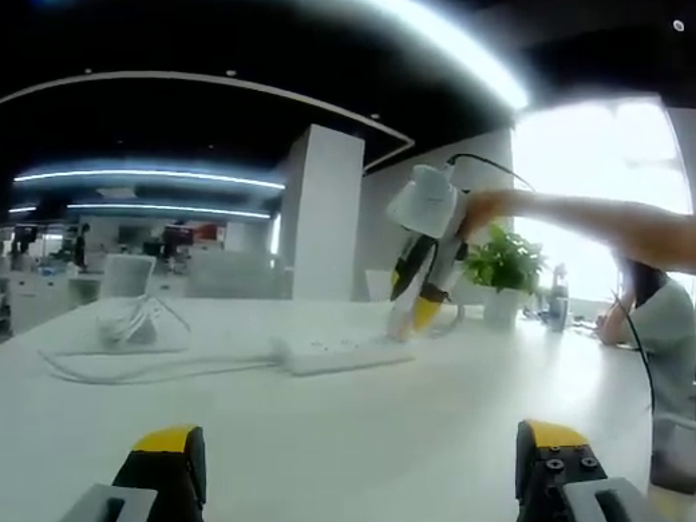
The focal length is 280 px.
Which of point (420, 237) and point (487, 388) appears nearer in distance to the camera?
point (487, 388)

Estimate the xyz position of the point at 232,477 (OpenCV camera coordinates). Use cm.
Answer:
(-7.0, 12.4, 12.0)

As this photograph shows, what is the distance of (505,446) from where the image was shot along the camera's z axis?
0.552ft

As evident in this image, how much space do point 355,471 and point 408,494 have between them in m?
0.038

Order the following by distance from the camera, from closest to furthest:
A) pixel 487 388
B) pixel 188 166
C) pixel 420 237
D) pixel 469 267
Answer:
pixel 487 388 → pixel 420 237 → pixel 469 267 → pixel 188 166

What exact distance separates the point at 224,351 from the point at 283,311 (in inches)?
12.49

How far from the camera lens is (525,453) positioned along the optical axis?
72 millimetres

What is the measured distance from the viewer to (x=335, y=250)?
10.363 feet

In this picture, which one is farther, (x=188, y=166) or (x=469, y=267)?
(x=188, y=166)

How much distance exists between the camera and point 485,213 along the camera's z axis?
31.9 cm

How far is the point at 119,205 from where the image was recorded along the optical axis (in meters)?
3.272

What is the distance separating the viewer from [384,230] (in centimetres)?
352.6

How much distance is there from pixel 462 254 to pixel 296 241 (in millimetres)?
2653

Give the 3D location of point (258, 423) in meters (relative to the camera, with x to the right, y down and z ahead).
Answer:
(-0.071, 0.124, 0.187)

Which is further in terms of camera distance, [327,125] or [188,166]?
[188,166]

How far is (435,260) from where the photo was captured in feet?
1.154

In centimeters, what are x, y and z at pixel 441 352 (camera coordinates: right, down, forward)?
(15.9, 15.4, 44.8)

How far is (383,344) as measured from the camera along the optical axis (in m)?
0.372

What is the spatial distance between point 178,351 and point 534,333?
0.883 meters

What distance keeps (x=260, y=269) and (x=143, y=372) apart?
100.4cm

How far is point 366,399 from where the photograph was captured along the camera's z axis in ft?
0.840

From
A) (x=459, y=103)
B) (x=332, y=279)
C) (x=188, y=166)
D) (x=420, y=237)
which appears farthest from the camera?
(x=188, y=166)

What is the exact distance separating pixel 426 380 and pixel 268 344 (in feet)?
0.724
